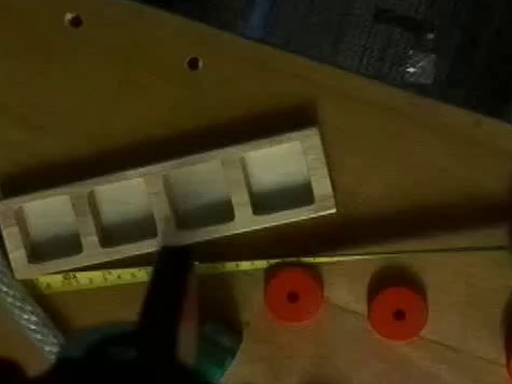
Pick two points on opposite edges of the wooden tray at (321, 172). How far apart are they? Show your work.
Real span: about 22.6 cm
Opposite edges: (2, 243), (327, 169)
Apparent span = sqrt((327 - 2)^2 + (243 - 169)^2) = 333 px
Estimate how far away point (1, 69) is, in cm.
52.3
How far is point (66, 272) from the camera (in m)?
0.535
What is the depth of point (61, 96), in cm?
51.9
